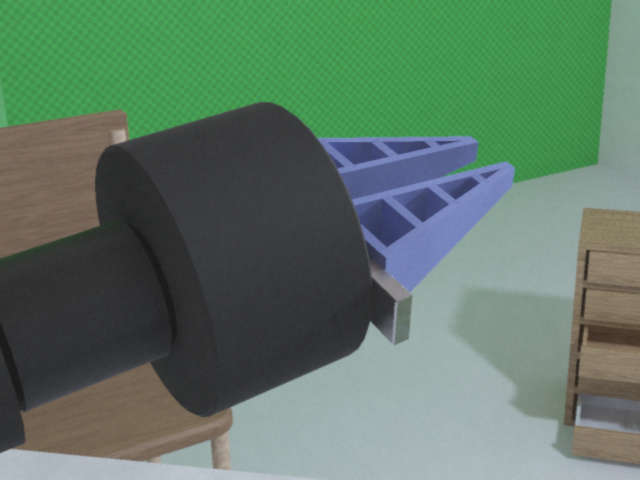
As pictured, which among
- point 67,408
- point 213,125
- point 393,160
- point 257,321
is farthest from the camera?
point 67,408

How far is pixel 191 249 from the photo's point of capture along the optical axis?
247 millimetres

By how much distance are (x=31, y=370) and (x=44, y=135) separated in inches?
56.14

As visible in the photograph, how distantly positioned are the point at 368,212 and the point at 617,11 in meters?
3.676

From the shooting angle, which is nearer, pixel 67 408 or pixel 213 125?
pixel 213 125

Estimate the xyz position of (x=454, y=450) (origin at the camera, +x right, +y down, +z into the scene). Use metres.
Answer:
(0.300, 0.469, 2.174)

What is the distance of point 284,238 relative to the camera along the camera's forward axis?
0.845 ft

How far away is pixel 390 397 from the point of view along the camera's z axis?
93.83 inches

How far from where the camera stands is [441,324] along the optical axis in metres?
2.725

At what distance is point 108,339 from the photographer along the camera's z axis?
0.849ft

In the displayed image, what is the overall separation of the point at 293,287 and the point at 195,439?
1253 mm

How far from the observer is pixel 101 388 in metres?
1.577

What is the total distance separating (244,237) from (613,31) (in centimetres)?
375.4

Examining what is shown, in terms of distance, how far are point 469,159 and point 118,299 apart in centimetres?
14.3

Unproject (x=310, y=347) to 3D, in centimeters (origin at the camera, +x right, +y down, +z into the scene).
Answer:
(-0.3, 3.0, 27.2)

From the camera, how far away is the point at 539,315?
2759 millimetres

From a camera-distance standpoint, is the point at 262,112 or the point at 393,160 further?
the point at 393,160

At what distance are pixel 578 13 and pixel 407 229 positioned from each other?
3.589 metres

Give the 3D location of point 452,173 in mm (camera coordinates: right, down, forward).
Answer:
(491, -247, 3619)

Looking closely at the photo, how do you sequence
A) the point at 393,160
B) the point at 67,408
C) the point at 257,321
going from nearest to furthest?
the point at 257,321
the point at 393,160
the point at 67,408

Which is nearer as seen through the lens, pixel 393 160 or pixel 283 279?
pixel 283 279

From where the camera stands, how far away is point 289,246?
25.8cm

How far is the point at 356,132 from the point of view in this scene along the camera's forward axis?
11.011ft
